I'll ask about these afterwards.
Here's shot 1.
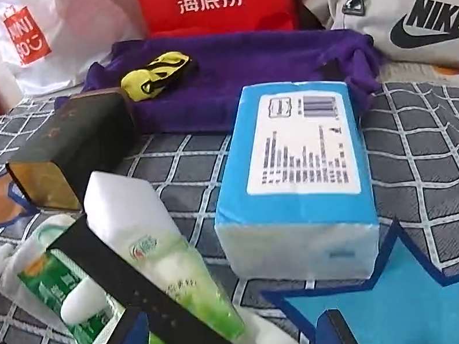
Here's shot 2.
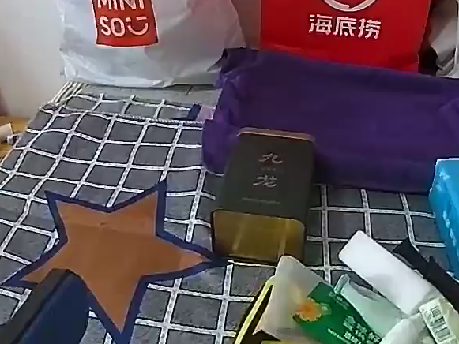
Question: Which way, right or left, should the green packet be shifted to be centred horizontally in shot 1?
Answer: Right.

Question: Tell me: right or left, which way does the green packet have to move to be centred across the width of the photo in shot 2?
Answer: Left.

